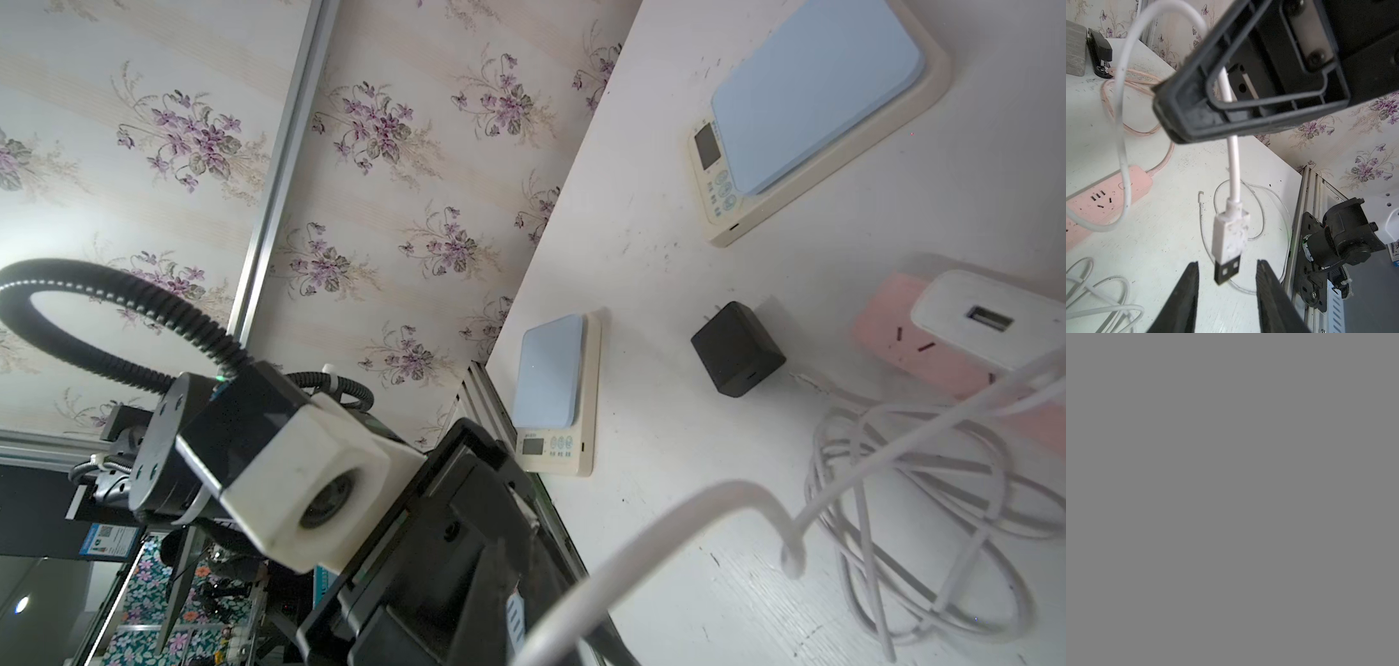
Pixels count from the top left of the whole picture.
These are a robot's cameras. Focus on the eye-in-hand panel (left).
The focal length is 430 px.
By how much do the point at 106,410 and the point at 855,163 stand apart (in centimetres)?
96.2

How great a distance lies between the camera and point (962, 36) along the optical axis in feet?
0.923

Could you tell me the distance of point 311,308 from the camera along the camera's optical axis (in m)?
0.680

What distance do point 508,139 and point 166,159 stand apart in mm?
476

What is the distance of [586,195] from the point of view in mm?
616

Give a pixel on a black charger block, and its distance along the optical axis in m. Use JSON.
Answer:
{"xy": [735, 347], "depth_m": 0.328}

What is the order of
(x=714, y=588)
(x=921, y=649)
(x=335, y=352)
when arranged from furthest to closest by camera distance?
(x=335, y=352) > (x=714, y=588) > (x=921, y=649)

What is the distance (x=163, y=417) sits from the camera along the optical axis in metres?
0.203

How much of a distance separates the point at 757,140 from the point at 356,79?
52.5cm

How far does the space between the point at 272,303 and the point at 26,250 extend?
0.918 feet

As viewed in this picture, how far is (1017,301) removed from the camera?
0.169 m

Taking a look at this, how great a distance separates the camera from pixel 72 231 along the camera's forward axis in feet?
1.726

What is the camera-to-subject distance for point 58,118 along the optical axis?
1.583 feet

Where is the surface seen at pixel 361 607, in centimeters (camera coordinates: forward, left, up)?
(15.5, 6.3, -9.3)

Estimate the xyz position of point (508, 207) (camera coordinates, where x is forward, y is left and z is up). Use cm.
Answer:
(74.1, 4.4, 20.3)

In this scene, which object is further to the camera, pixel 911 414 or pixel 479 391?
pixel 479 391

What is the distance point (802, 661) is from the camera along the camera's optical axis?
0.270 meters

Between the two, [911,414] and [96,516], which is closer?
[911,414]
